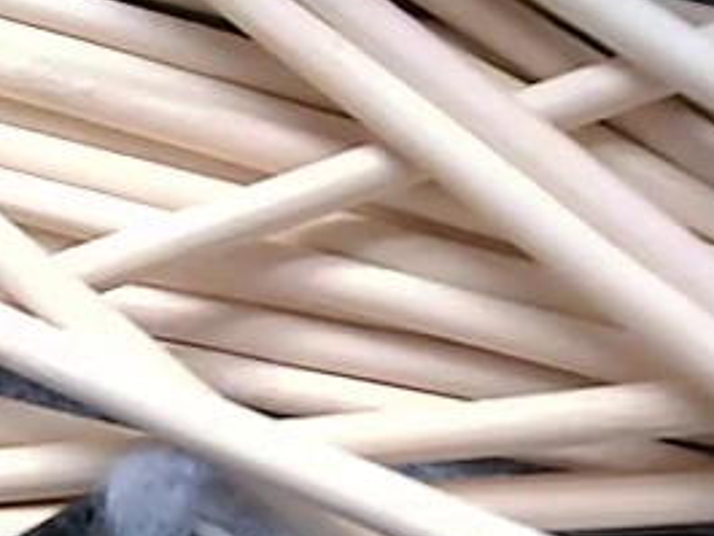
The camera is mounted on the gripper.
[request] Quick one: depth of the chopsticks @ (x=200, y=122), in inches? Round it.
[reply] 5 in
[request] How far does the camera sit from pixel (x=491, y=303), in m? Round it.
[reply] 0.13 m
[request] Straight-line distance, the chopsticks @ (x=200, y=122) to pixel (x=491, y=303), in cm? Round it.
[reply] 4 cm
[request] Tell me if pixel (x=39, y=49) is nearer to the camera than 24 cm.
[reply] Yes
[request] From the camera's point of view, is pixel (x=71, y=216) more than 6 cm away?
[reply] Yes
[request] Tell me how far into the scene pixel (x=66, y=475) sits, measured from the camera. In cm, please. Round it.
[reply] 12 cm
